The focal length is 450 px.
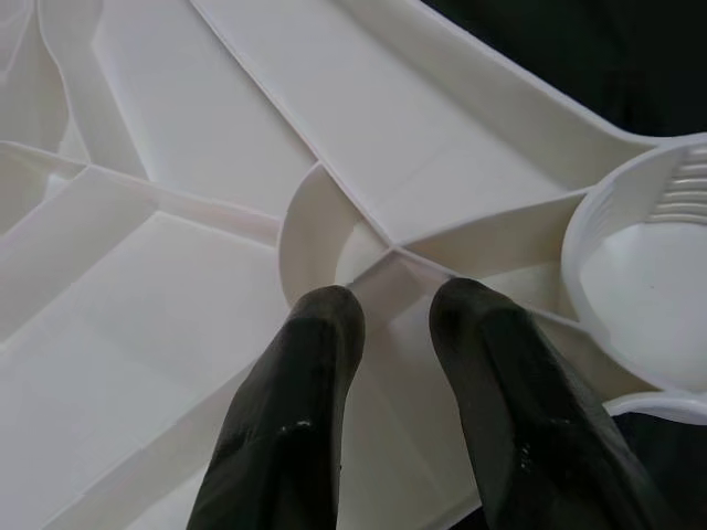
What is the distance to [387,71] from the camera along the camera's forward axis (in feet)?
0.54

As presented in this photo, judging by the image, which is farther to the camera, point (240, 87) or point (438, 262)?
point (240, 87)

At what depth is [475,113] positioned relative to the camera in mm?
144

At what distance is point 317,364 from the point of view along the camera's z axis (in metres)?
0.07

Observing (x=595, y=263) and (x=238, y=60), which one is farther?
(x=238, y=60)

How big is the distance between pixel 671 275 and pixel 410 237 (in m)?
0.06

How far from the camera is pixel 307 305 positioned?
83 millimetres

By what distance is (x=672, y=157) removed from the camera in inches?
3.75

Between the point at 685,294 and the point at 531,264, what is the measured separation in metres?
0.03

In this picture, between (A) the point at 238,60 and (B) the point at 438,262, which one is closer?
(B) the point at 438,262

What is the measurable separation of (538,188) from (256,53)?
12.7 cm

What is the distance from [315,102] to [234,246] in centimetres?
6.4

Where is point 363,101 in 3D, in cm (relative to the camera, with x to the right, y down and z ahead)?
(0.2, -5.9, 16.2)

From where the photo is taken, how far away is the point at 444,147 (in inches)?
5.66

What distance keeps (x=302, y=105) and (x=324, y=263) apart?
0.232ft

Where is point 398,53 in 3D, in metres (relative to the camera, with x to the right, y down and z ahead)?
(0.014, -0.077, 0.163)

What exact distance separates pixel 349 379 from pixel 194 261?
0.08m

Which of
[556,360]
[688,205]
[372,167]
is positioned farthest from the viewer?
[372,167]

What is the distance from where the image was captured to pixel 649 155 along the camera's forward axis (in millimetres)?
98

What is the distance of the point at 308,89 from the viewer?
0.17 m

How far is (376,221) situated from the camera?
13.2 centimetres

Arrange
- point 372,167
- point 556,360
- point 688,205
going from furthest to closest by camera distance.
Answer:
point 372,167 → point 688,205 → point 556,360

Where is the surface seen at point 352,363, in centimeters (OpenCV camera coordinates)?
(-0.1, 1.8, 8.3)
